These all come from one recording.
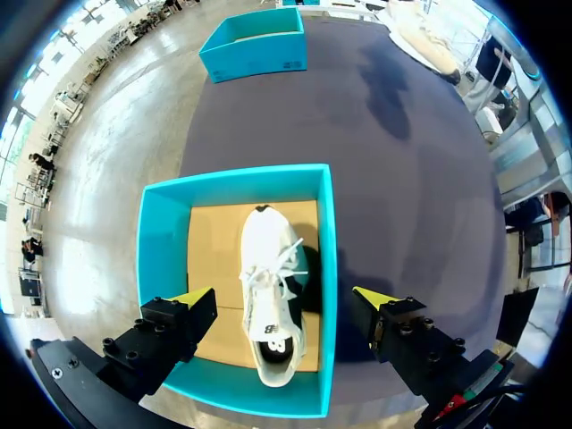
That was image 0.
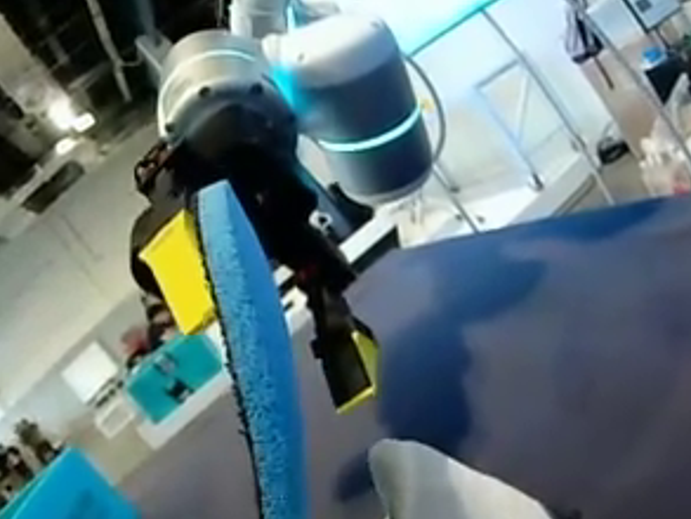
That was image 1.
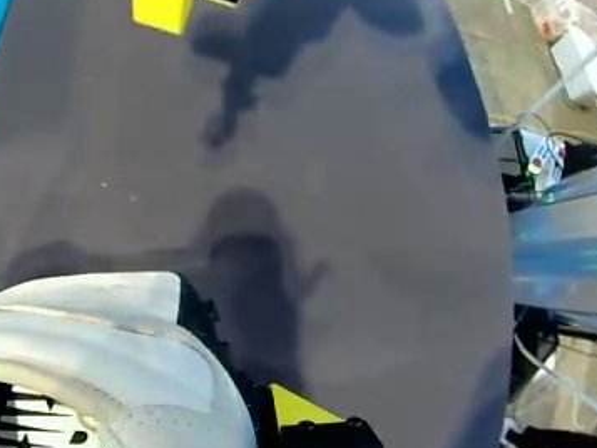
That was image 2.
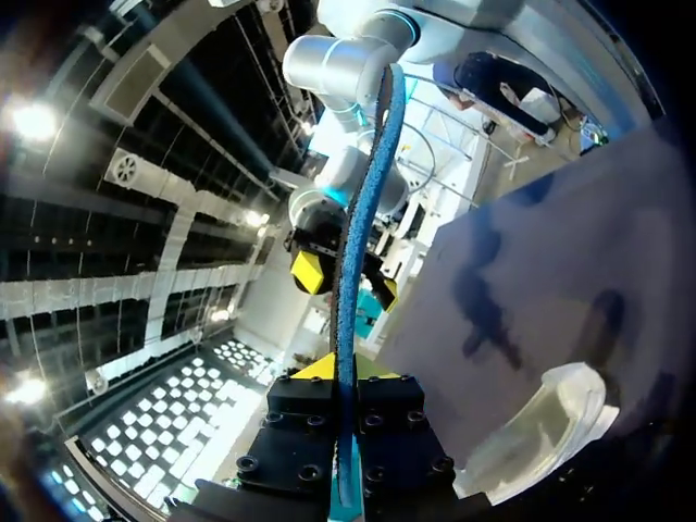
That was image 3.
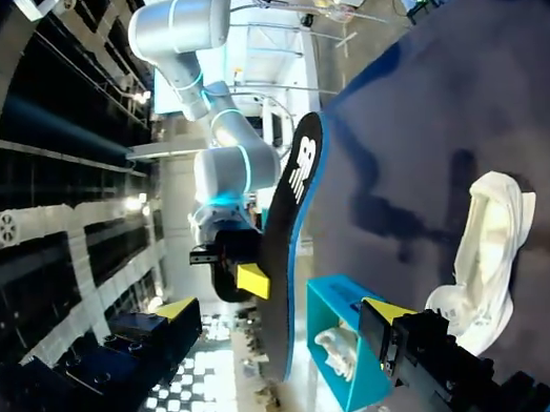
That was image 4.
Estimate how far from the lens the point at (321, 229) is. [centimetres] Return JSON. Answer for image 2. {"estimate_cm": 34.4}
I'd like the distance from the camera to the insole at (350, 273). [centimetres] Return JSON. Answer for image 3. {"estimate_cm": 8.4}
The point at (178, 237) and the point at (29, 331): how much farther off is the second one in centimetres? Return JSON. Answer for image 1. {"estimate_cm": 615.1}
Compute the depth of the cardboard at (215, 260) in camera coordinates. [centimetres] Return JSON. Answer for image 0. {"estimate_cm": 35.8}
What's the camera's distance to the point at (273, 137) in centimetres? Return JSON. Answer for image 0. {"estimate_cm": 40.0}
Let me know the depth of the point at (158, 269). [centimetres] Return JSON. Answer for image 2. {"estimate_cm": 31.4}
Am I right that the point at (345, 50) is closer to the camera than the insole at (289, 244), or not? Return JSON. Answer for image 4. {"estimate": false}
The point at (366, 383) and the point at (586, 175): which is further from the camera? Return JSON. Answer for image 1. {"estimate": "point at (586, 175)"}
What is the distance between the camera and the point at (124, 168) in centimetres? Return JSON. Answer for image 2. {"estimate_cm": 32.0}
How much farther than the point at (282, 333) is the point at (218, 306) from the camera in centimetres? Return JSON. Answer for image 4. {"estimate_cm": 711.2}
